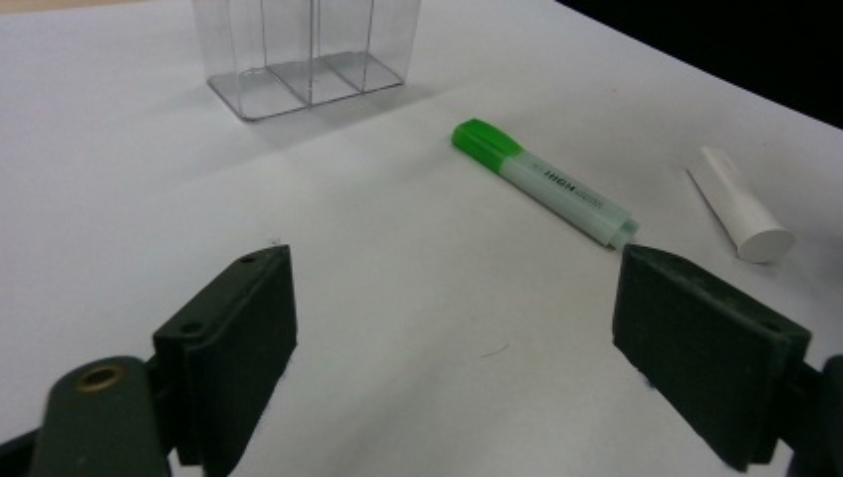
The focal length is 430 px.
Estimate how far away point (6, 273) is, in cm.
16.3
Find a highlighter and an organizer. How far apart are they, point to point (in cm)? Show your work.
Highlighter: at (559, 193), depth ~ 24.4 cm
Organizer: at (297, 54), depth ~ 24.4 cm
Gap in the image plane ~ 16.8 cm
Depth gap = 24.4 - 24.4 = 0.0 cm
Distance = sqrt(gap in the image plane**2 + depth gap**2) = sqrt(16.8**2 + 0.0**2) = 16.8 cm
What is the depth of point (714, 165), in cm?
28.6
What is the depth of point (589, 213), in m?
0.236
